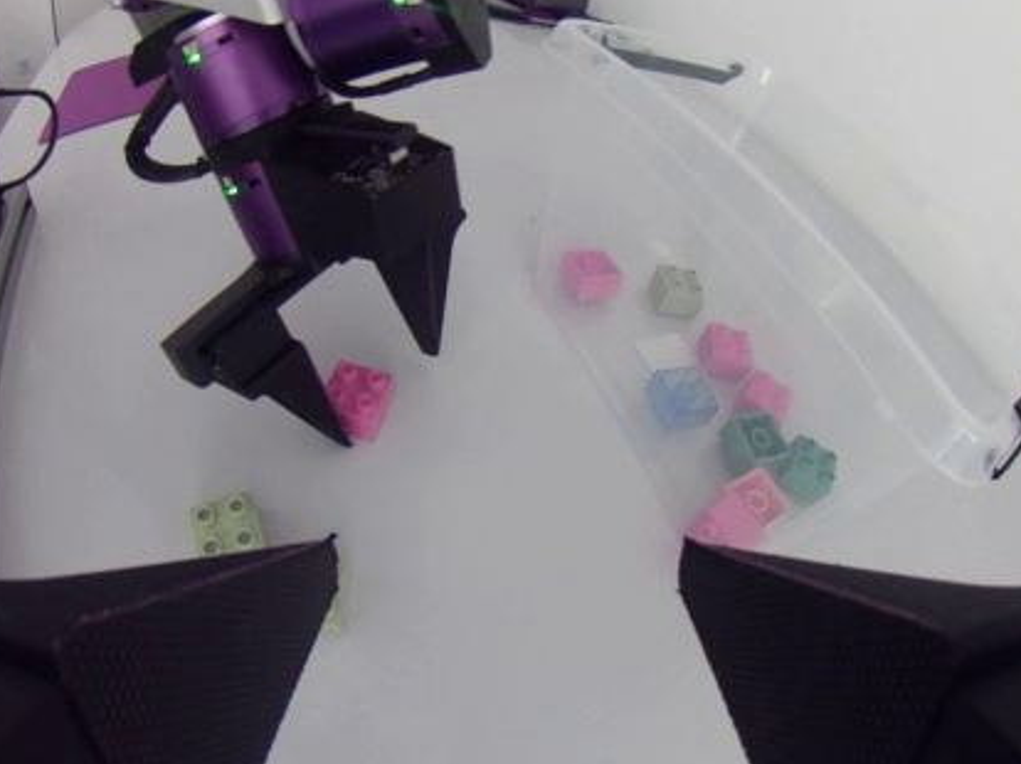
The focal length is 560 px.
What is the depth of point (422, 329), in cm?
29.7
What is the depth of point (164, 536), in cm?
22.5
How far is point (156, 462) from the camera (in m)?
0.245
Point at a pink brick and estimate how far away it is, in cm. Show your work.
Pixel: (358, 388)
Opposite edges: (345, 432), (366, 368)
Span in pixels = √((366 − 345)² + (432 − 368)²) = 67 px
Actual span ≈ 3.4 cm
Depth = focal length × actual span ÷ span in pixels = 560 × 3.4 ÷ 67 = 28.4 cm
